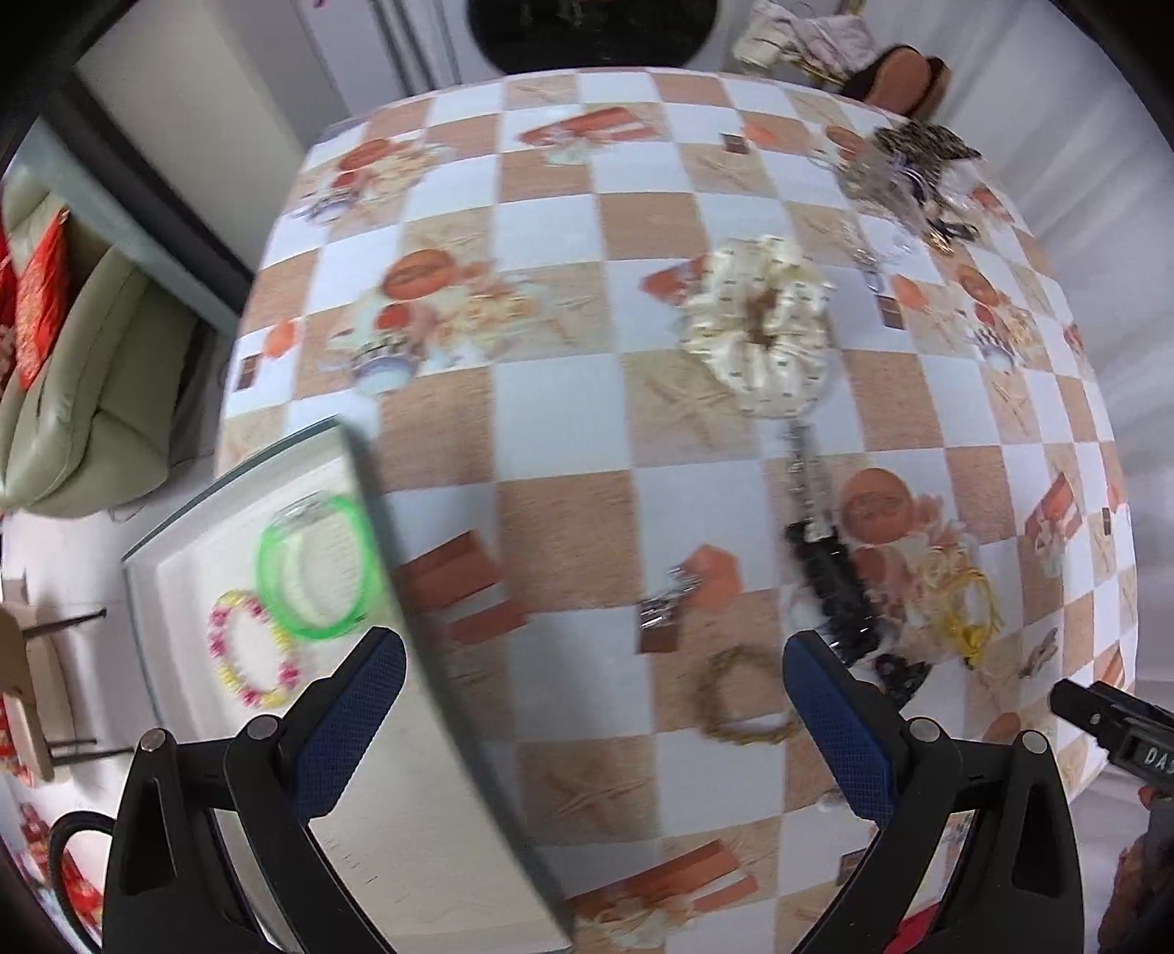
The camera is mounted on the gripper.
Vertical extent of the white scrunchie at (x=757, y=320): 46 mm
